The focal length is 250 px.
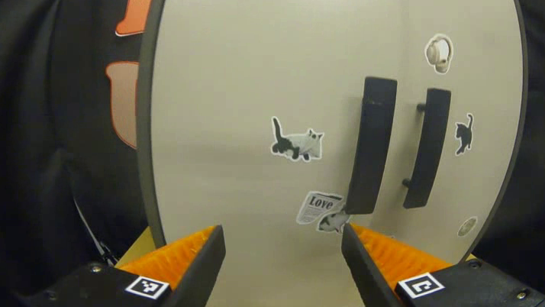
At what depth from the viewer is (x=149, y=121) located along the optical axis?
22.0cm

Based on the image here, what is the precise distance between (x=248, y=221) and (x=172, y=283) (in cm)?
17.4

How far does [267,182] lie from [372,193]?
3.97 inches

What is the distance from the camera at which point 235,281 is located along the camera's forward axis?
0.30 metres

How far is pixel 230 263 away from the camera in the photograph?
0.925ft

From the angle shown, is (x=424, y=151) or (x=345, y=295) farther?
(x=345, y=295)

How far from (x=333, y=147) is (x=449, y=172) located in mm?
164

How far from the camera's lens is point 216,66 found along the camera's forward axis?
0.20 metres

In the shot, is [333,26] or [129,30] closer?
[333,26]

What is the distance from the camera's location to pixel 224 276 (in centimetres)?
29.1

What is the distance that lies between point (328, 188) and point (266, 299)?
0.783 feet

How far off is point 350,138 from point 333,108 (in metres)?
0.04

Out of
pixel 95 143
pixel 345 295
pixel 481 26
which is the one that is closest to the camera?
pixel 481 26

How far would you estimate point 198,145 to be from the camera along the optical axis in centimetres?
22.9

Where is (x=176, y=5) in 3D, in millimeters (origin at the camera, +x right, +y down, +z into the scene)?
(-98, -159, 185)

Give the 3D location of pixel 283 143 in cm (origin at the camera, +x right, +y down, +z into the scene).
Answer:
(1.0, -1.1, 22.8)

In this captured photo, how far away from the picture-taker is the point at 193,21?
19.1 cm

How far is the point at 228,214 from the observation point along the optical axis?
0.834 ft

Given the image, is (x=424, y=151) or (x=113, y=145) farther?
(x=113, y=145)

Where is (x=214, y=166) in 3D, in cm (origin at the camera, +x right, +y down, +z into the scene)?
(-5.6, 1.5, 23.6)

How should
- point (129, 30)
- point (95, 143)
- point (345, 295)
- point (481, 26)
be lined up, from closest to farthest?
point (481, 26)
point (345, 295)
point (129, 30)
point (95, 143)

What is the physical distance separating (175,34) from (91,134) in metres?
0.69

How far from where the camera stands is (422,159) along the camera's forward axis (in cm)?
19.6
